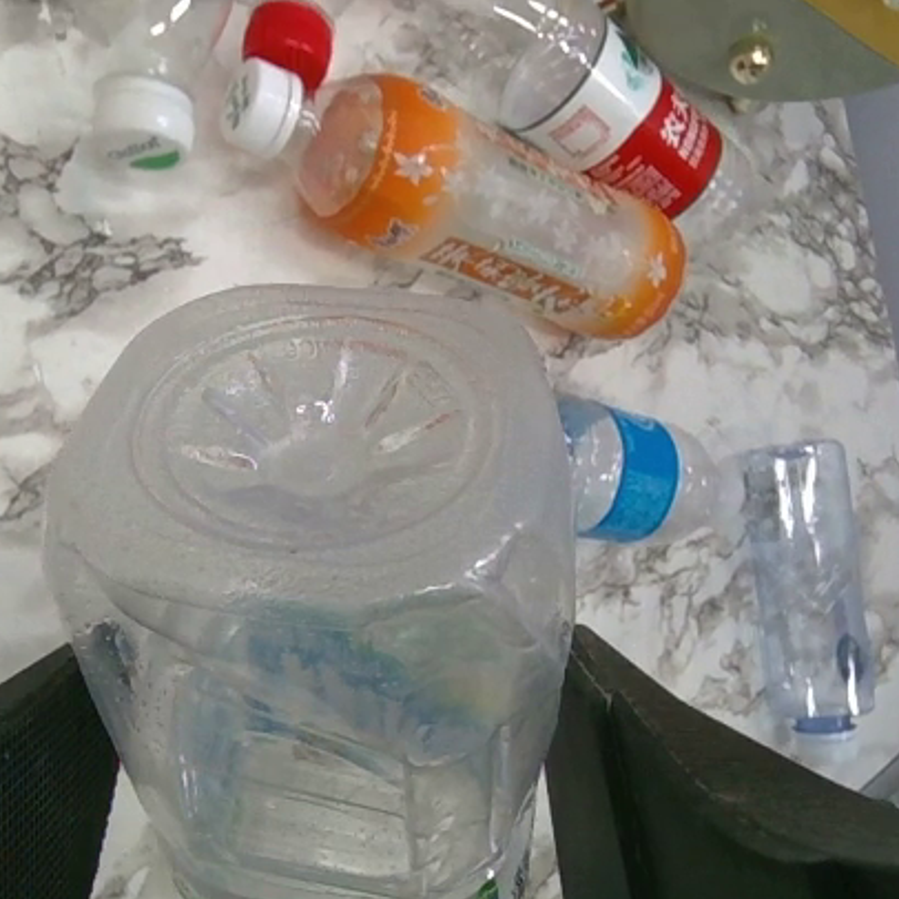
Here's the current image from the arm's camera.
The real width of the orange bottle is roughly 5.8 cm.
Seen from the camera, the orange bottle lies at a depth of 35.8 cm.
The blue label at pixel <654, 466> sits 41.2 cm from the camera.
